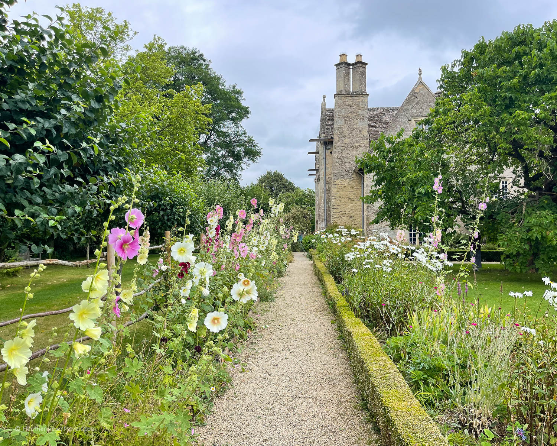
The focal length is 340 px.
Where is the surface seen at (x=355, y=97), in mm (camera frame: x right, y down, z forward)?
(4199, -6862, 18750)

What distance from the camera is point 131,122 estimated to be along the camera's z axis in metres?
4.64

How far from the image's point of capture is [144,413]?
1944 millimetres

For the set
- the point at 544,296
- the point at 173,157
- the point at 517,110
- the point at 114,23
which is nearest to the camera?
the point at 544,296

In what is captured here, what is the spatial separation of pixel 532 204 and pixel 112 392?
11931 millimetres

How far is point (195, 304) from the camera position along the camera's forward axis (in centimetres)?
211

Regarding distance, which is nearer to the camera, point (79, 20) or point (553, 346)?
point (553, 346)

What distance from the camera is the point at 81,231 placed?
4.21 meters

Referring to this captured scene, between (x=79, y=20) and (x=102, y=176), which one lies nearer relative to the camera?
(x=102, y=176)

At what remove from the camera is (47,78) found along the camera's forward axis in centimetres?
318

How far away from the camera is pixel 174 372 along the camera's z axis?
246 cm

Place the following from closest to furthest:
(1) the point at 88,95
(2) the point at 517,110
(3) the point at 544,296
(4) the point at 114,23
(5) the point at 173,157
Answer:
1. (3) the point at 544,296
2. (1) the point at 88,95
3. (2) the point at 517,110
4. (5) the point at 173,157
5. (4) the point at 114,23

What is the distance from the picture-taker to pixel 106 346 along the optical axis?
1.55 m

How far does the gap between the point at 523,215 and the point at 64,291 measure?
12974mm

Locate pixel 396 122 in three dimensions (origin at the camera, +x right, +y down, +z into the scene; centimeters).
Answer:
(649, -555, 1886)

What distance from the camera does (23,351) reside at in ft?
3.51

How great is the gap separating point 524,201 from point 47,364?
487 inches

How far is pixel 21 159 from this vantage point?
2520mm

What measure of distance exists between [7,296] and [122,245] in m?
9.62

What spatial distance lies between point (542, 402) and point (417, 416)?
27.3 inches

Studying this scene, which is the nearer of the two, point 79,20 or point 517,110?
point 517,110

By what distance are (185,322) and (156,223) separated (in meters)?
6.47

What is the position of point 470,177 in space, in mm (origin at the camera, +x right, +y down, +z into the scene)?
(6213, -1462, 11094)
